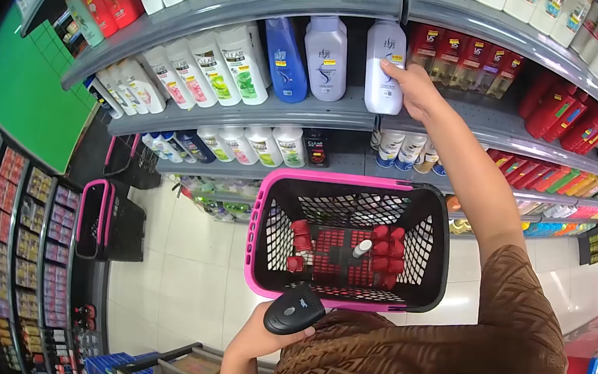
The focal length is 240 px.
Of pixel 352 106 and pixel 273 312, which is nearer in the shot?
pixel 273 312

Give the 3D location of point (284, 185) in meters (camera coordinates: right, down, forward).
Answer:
(-0.047, -0.004, 0.774)

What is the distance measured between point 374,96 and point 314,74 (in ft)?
0.438

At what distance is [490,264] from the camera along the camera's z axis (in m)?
0.241

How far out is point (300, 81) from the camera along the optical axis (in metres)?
0.473

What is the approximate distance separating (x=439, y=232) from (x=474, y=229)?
12.63 inches

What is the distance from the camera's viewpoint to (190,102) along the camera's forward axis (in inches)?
21.83

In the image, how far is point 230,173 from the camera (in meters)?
0.992

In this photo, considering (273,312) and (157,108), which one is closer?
(273,312)

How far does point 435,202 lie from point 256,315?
59.6 cm

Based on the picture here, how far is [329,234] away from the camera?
1.075 meters

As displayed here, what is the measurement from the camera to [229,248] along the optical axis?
1.586 metres

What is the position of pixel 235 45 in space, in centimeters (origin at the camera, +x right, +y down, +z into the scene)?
(-12.6, -26.5, 38.6)

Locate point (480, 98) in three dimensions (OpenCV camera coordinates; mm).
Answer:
(500, -259, 498)

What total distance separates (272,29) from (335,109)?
0.227 meters

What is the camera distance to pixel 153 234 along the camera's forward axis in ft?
5.533

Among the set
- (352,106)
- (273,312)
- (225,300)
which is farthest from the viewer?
(225,300)

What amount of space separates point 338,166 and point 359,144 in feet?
0.365

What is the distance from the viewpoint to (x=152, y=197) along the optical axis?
1799 mm

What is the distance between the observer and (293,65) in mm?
428

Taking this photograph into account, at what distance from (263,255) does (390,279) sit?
0.446 m

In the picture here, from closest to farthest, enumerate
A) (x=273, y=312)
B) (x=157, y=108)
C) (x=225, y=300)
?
1. (x=273, y=312)
2. (x=157, y=108)
3. (x=225, y=300)
